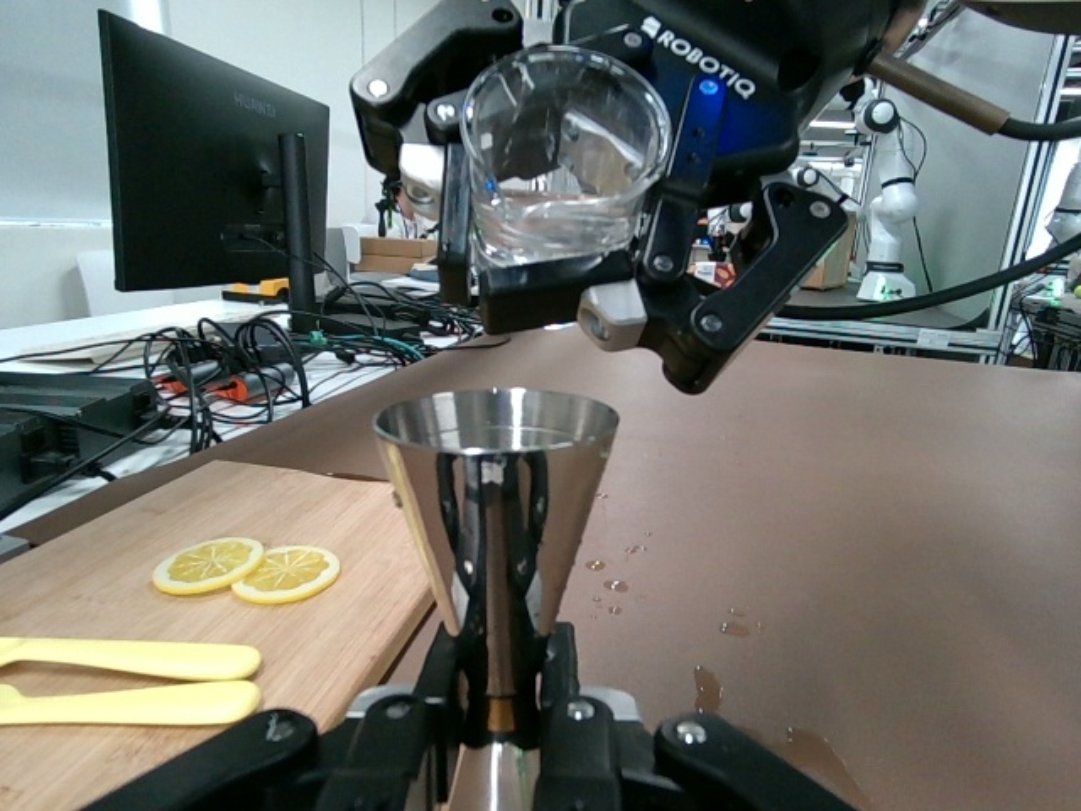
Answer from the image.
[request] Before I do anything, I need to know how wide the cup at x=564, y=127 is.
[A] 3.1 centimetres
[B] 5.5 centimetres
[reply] B
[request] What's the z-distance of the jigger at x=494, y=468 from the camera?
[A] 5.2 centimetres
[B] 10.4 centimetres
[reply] B
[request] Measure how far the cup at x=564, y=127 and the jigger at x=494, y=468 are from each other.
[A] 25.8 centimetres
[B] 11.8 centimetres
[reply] B
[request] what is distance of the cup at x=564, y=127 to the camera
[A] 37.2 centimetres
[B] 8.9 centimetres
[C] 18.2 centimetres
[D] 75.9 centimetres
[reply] C
